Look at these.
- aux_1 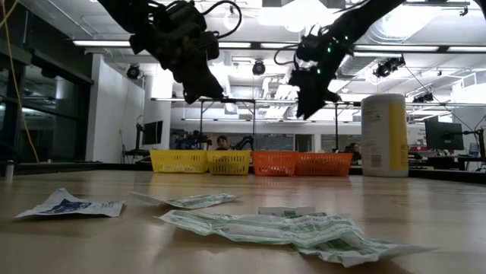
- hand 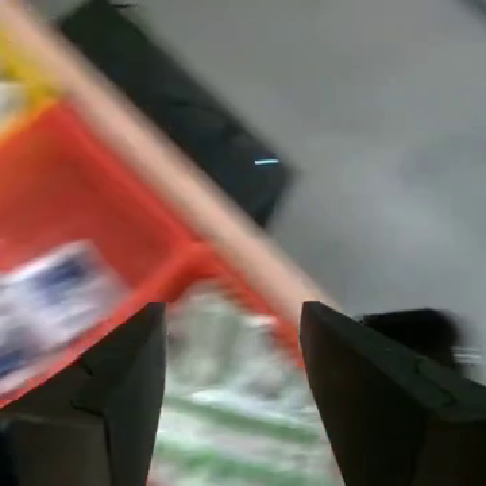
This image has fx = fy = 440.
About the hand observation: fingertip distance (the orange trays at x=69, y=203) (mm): 181
